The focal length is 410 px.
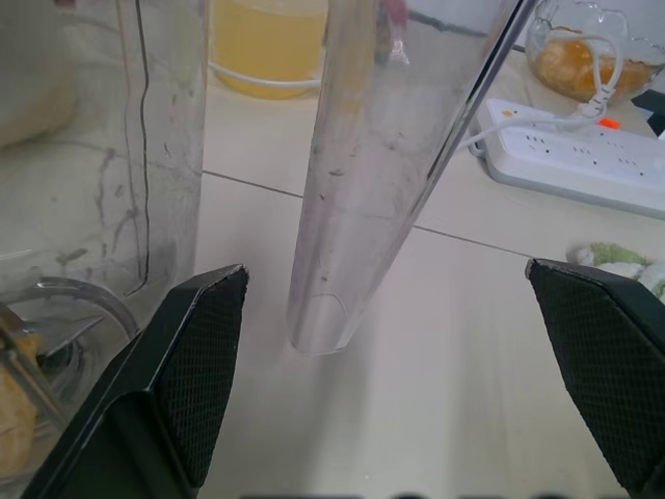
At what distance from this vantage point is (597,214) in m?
0.31

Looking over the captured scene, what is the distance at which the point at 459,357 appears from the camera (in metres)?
0.20

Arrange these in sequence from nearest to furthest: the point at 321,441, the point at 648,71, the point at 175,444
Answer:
the point at 175,444, the point at 321,441, the point at 648,71

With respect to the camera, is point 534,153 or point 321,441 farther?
point 534,153

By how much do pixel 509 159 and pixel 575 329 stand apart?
9.67 inches

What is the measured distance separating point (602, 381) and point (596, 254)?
0.23 metres

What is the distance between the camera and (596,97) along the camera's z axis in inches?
12.68

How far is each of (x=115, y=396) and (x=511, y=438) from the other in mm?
176

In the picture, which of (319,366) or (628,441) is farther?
(319,366)

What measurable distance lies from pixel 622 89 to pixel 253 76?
40.5 centimetres

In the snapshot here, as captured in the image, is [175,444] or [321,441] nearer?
[175,444]

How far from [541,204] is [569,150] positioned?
0.180 ft

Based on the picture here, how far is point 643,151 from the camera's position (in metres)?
0.35

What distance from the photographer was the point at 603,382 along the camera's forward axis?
0.07 m

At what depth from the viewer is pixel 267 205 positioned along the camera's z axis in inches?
9.37

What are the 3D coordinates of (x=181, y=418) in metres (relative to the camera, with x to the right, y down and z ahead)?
(-0.023, 0.026, 0.063)

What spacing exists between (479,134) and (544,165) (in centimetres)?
5.3

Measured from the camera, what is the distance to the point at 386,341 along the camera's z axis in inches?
7.77

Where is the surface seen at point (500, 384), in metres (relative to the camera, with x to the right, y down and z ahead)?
(0.082, 0.063, 0.196)

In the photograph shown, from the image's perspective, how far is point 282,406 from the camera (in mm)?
165

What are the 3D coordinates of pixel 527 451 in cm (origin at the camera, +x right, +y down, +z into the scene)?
(8.6, 8.6, 17.7)

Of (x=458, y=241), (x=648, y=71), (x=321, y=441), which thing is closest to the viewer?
(x=321, y=441)

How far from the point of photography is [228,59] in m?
0.31
